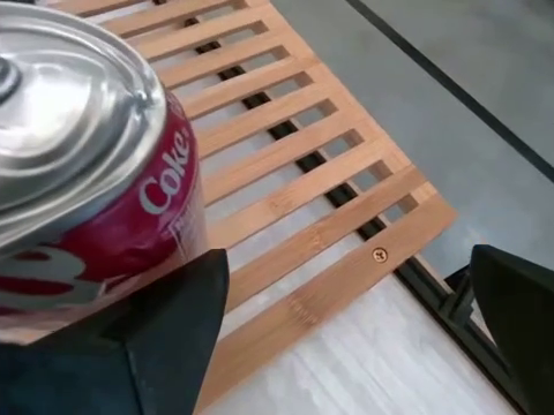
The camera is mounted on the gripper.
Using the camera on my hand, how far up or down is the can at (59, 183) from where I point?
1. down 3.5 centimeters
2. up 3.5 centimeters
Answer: 2
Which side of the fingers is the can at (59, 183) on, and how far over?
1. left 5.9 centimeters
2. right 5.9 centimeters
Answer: 1
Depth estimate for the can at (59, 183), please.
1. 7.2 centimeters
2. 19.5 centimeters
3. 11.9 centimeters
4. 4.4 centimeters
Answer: 1
